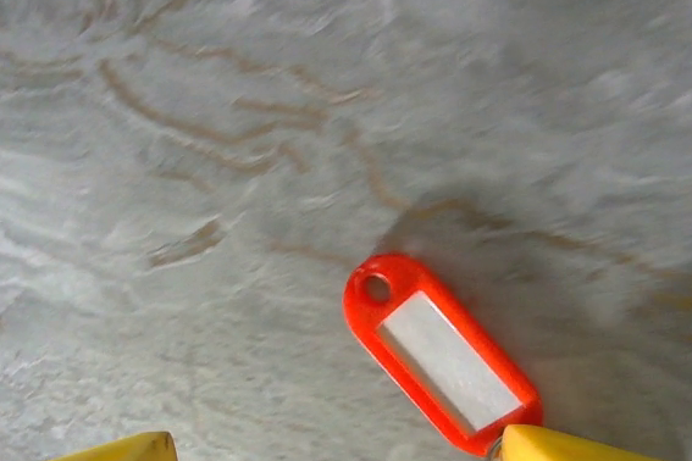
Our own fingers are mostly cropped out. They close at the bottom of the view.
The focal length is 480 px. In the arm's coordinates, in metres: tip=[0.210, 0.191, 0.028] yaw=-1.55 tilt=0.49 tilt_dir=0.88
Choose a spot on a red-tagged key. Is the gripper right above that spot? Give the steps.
Red-tagged key: pixel (403, 315)
Where the gripper would land: (364, 420)
Error right in the picture ≈ 0.009 m
Error up in the picture ≈ 0.026 m
Picture right, in the arm's axes = (cos(yaw), sin(yaw)) = (cos(-1.55), sin(-1.55)) = (0.021, -1.000)
Picture up, in the arm's axes = (-sin(yaw), cos(yaw)) = (1.000, 0.021)
Move = error right × picture right + error up × picture up = 0.009 × (0.021, -1.000) + 0.026 × (1.000, 0.021) = (0.026, -0.008) m
Target = tip + move = (0.210, 0.191) + (0.026, -0.008) = (0.236, 0.183) m
Length of the move = √(0.026² + (-0.008)²) = 0.027 m
Lined up (within 0.02 m)? 0.027 ≥ 0.02, so no
